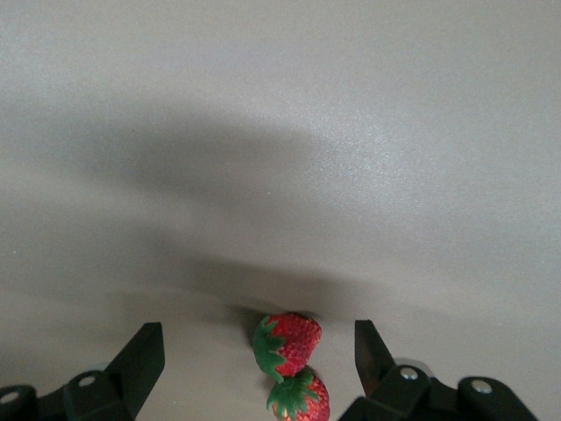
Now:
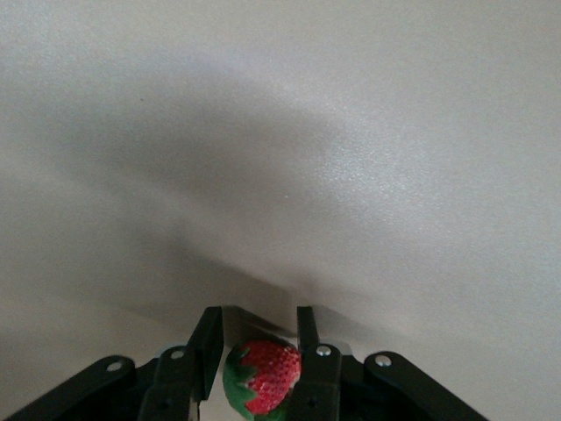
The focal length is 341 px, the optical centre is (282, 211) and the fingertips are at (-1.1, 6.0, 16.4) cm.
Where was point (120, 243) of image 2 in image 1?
[127, 244]
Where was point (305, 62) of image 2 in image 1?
[286, 76]
